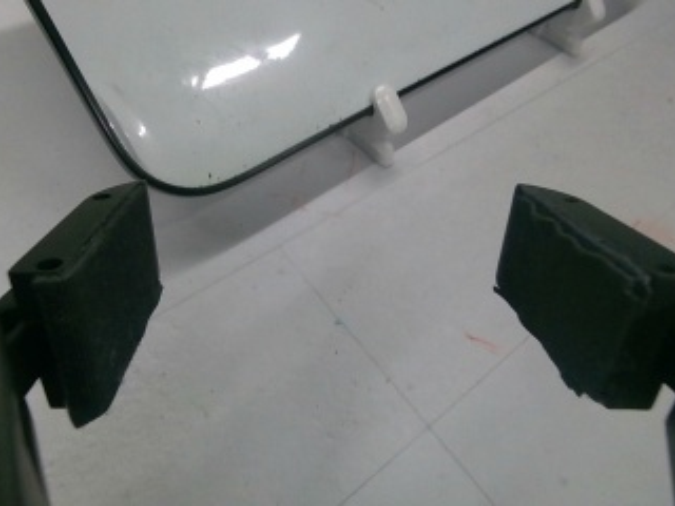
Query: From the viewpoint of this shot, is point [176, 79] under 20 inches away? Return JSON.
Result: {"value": true}
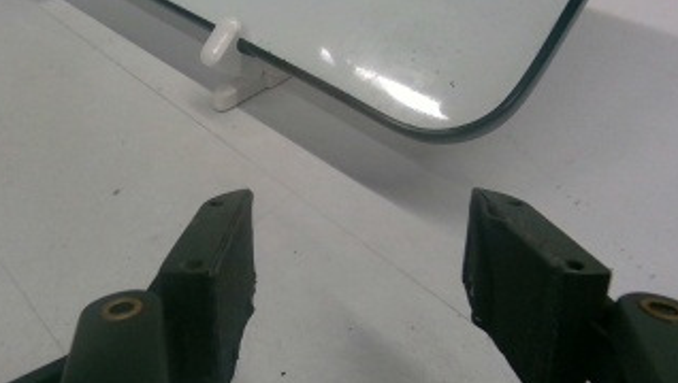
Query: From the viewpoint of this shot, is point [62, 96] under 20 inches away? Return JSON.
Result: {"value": true}
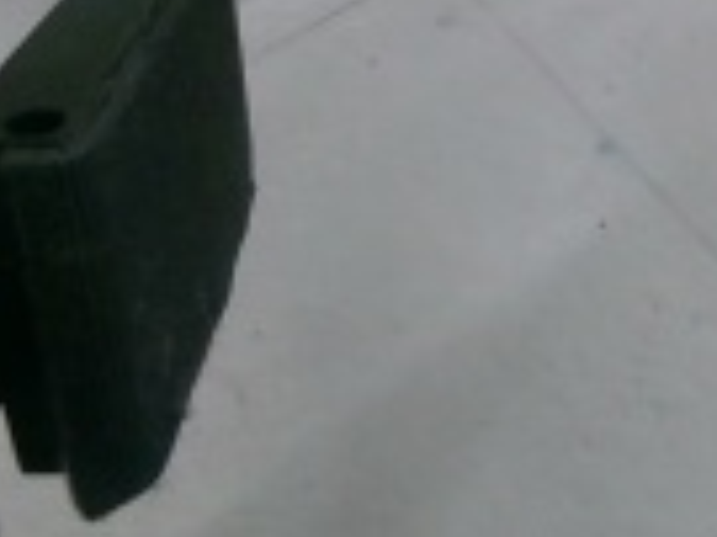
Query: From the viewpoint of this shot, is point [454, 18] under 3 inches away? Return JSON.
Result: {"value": false}
